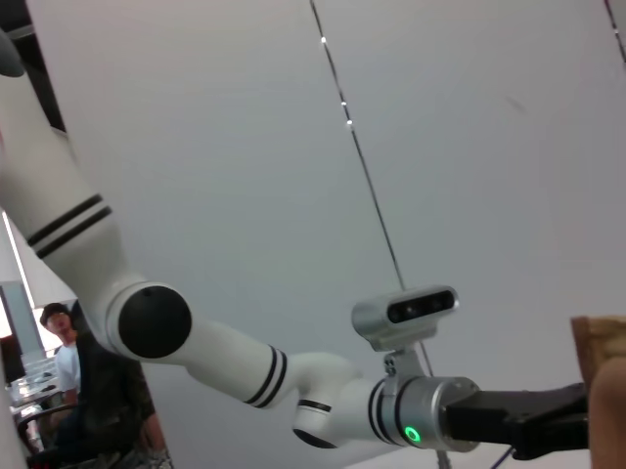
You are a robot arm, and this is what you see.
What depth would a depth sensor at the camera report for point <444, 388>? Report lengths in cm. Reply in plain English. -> Point <444, 388> sits 46.3 cm from the camera.
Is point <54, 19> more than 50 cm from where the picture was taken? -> yes
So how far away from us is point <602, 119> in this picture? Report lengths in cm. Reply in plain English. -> The camera sees point <602, 119> at a depth of 82.9 cm.
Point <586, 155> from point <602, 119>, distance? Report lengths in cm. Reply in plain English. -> The distance from point <586, 155> to point <602, 119> is 5.4 cm.
